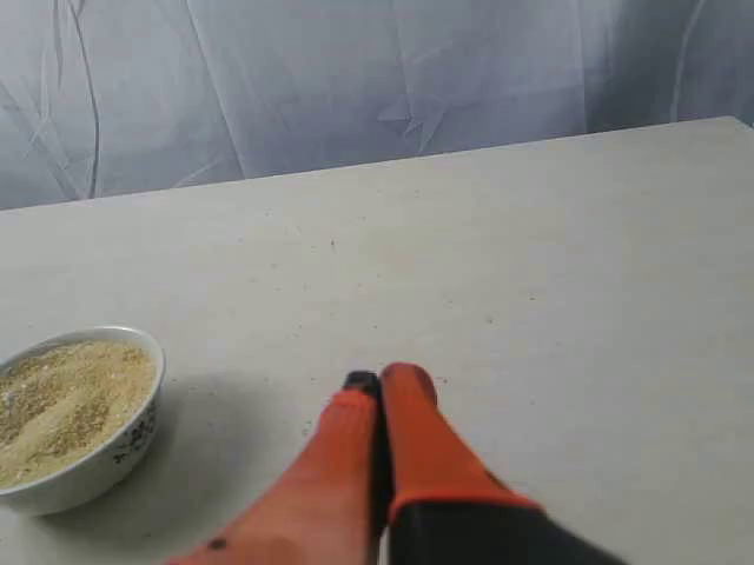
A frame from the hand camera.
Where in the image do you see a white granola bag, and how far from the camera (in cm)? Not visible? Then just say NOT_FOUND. NOT_FOUND
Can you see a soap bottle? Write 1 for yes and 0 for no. 0
